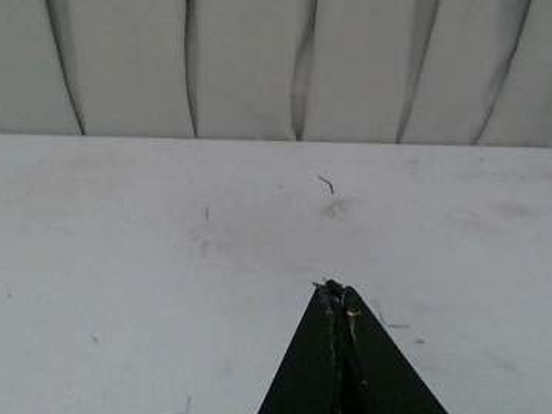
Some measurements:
Along the camera's viewing axis, the white table at pixel [13, 287] is 47.5 cm out.
A straight line from pixel [121, 9] to the white table at pixel [13, 287] would be 26.9 cm long.
From pixel [198, 327] to pixel [170, 147] it is 26.3 cm.
The distance from pixel [278, 223] to pixel [140, 124] is 20.7 cm.
Pixel [241, 319] has a depth from the camera of 45.7 cm.
